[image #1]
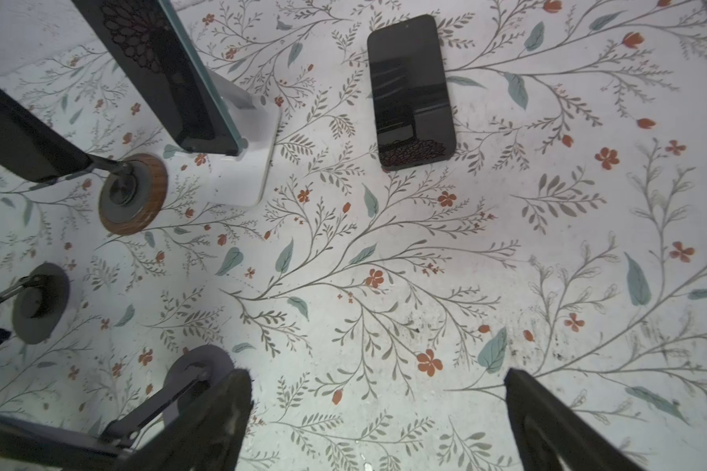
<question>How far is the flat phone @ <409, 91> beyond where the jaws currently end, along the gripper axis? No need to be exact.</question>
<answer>23 centimetres</answer>
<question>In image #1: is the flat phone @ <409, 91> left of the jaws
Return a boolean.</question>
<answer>false</answer>
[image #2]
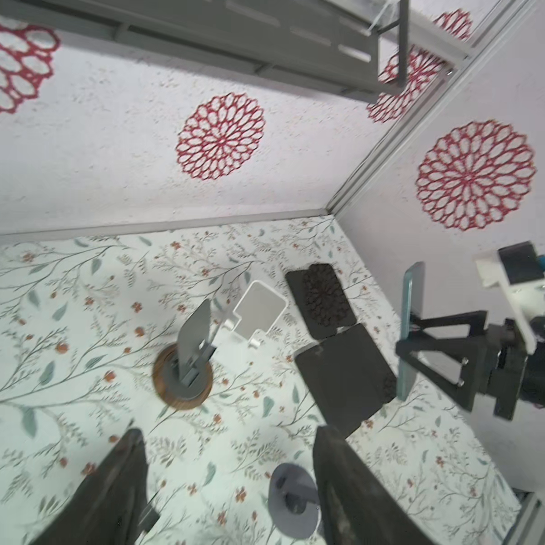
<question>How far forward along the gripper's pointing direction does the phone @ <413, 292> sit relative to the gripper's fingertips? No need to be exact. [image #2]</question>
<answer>24 centimetres</answer>
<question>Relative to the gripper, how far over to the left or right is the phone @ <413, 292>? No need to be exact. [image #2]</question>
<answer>right by 21 centimetres</answer>
